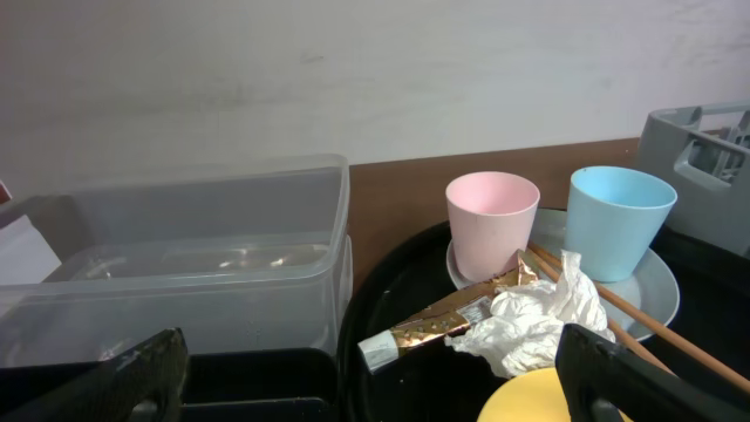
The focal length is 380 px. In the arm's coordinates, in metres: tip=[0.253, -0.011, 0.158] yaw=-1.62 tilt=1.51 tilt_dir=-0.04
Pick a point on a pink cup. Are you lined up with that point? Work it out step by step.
Pink cup: at (491, 220)
Spot straight below the gripper: below the image
Error right in the image ~ 0.085 m
Error up in the image ~ 0.192 m
Image right, in the arm's axes = (cos(yaw), sin(yaw)) = (cos(-1.62), sin(-1.62)) = (-0.049, -0.999)
Image up, in the arm's axes = (-sin(yaw), cos(yaw)) = (0.999, -0.049)
Move = error right * image right + error up * image up = 0.085 * (-0.049, -0.999) + 0.192 * (0.999, -0.049) = (0.188, -0.094) m
Goal = tip + move = (0.253, -0.011) + (0.188, -0.094) = (0.441, -0.105) m
Distance to move = sqrt(0.188**2 + (-0.094)**2) = 0.210 m
Lined up (within 0.02 m)? 0.210 >= 0.02, so no
